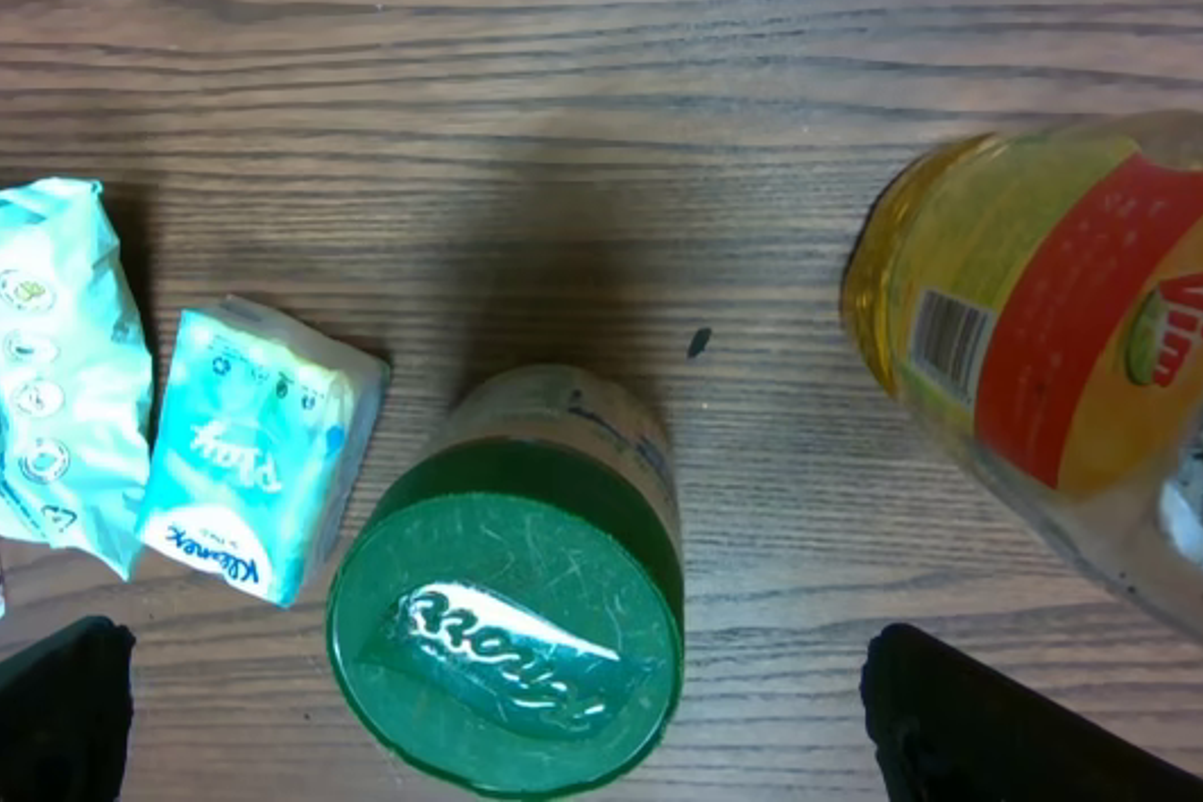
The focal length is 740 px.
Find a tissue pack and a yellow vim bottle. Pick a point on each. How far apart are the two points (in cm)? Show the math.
Tissue pack: at (261, 449), depth ~ 19.3 cm
Yellow vim bottle: at (1065, 327), depth ~ 9.4 cm
Offset in the image plane ~ 14.0 cm
Depth offset = 19.3 - 9.4 = 9.9 cm
Straight-line distance = sqrt(offset in the image plane**2 + depth offset**2) = sqrt(14.0**2 + 9.9**2) = 17.1 cm
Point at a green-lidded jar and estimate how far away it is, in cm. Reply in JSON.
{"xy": [504, 610], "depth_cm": 12.6}
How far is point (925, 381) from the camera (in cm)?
13.4
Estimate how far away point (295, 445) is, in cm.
19.0
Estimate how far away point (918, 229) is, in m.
0.15
